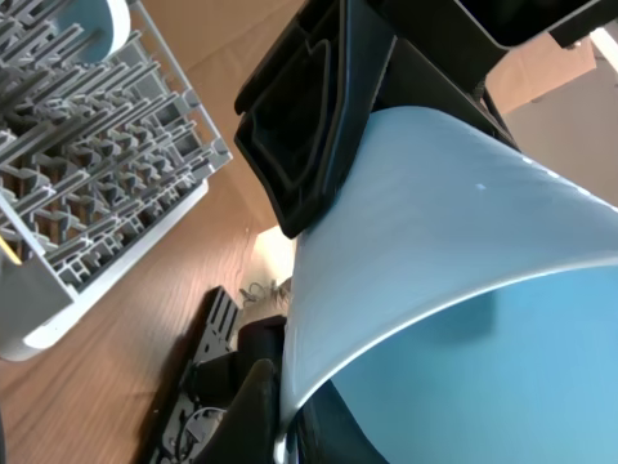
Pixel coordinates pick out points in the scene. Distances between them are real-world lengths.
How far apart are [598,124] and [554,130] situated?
38.0cm

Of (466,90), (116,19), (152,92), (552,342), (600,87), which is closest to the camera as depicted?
(552,342)

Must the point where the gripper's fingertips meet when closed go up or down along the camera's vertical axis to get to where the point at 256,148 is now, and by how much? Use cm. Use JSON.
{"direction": "up", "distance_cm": 6.1}

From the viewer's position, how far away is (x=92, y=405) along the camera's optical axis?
15.89 inches

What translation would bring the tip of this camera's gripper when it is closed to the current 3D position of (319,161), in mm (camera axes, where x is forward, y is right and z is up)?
(14, 9, 52)

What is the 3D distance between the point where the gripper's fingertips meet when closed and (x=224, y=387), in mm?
437

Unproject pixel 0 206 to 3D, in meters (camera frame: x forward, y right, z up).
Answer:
(0.292, -0.226, 0.018)

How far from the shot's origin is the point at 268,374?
0.276 feet

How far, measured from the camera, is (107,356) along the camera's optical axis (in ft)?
1.458

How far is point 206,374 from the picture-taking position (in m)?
0.510

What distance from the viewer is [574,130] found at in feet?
13.360

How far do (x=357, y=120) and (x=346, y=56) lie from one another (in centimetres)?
1.9

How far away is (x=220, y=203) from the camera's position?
88.0 cm

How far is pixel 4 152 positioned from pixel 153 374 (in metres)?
0.294

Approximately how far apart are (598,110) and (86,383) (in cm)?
478.5

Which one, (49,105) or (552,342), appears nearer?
(552,342)

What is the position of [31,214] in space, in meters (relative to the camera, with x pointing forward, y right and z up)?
(0.407, -0.282, 0.018)

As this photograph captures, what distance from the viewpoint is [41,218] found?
429 millimetres

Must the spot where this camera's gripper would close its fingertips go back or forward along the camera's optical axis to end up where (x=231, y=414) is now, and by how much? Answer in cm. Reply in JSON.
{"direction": "back", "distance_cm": 2.6}

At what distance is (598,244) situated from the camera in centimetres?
6.5

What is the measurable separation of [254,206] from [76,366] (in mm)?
656

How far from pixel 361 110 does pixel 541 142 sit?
465.9 centimetres

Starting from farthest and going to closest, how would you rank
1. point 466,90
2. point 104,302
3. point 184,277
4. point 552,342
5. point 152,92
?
1. point 152,92
2. point 184,277
3. point 104,302
4. point 466,90
5. point 552,342

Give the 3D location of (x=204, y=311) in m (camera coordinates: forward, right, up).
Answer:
(0.651, -0.166, -0.125)

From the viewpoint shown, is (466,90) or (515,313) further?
(466,90)

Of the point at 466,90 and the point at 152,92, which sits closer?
the point at 466,90

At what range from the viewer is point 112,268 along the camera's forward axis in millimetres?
465
